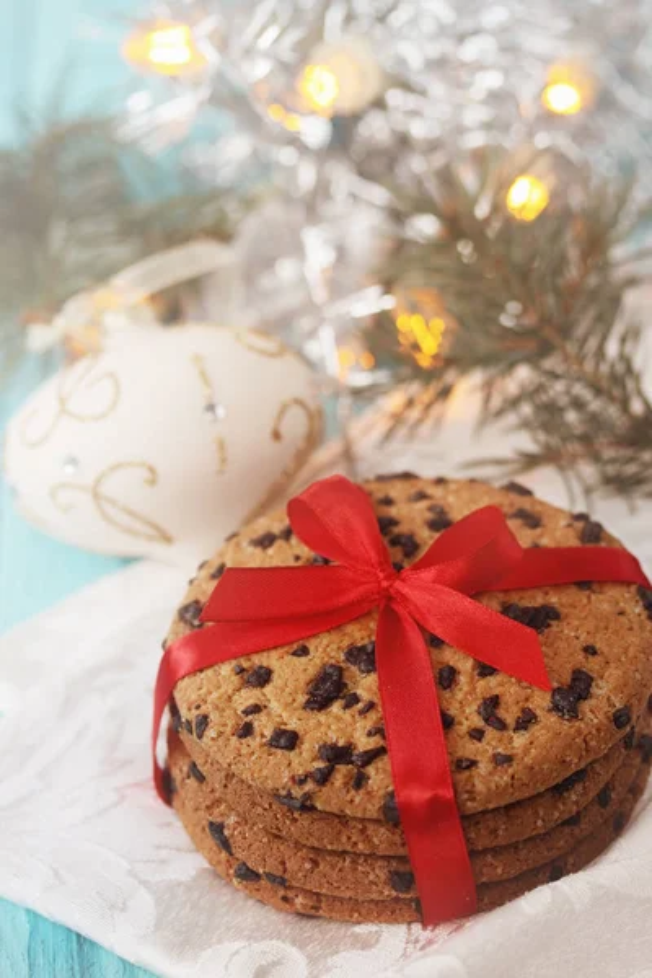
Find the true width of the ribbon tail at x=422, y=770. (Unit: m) 0.01 m.
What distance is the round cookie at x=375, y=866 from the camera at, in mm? 248 mm.
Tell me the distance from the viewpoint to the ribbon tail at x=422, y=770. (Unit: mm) 242 mm.
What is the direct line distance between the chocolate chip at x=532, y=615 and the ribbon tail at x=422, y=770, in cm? 4 cm.
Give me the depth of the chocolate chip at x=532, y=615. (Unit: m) 0.27 m.
